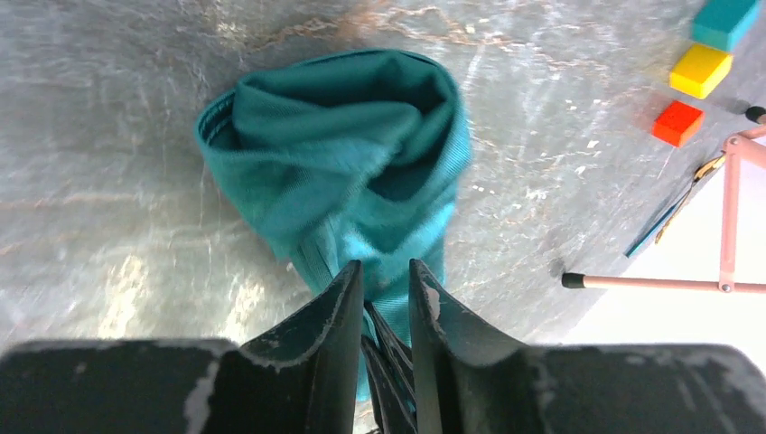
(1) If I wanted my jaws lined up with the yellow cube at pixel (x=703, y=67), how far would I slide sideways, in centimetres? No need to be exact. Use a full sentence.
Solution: I need to move sideways to line up with the yellow cube at pixel (x=703, y=67), and the move is 23 cm to the right.
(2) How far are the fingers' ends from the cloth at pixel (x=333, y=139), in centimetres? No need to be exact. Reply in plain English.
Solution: Straight-line range from the fingertips to the cloth at pixel (x=333, y=139): 5 cm.
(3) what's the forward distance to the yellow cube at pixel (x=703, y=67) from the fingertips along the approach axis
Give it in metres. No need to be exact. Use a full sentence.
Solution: Only counting the approach direction, the yellow cube at pixel (x=703, y=67) is forward of the fingertip plane by 0.18 m.
